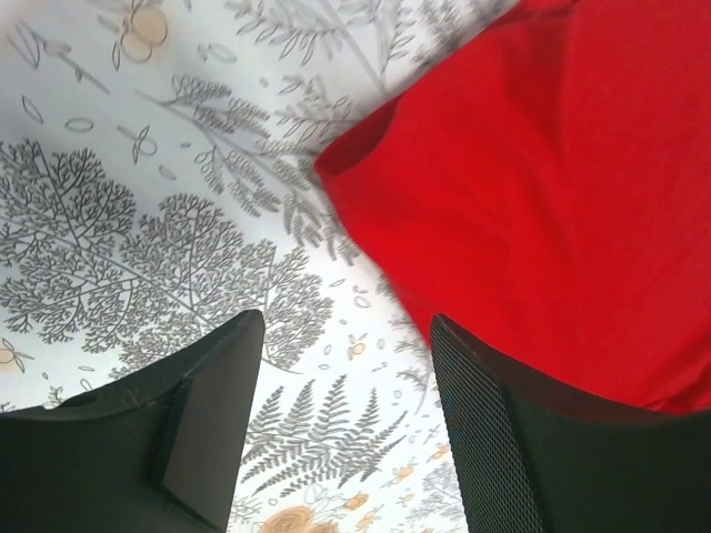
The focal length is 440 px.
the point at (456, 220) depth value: 22 cm
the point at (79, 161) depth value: 14 cm
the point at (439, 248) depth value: 22 cm
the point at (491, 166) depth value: 21 cm
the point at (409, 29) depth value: 16 cm
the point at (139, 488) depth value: 7 cm
